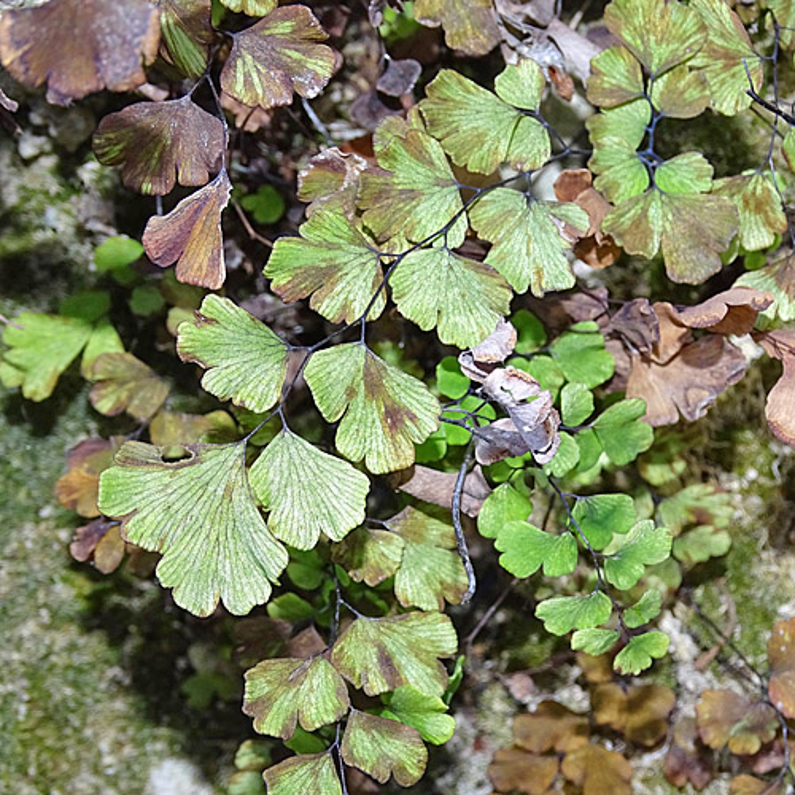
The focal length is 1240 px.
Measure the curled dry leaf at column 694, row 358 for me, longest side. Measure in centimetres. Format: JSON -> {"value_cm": 2.2}
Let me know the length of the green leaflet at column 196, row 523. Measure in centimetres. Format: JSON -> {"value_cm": 2.4}
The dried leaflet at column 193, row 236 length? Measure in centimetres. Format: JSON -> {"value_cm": 1.4}
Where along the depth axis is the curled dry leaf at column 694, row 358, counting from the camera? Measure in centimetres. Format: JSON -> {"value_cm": 16.4}
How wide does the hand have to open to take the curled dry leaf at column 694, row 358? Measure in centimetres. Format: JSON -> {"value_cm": 1.4}
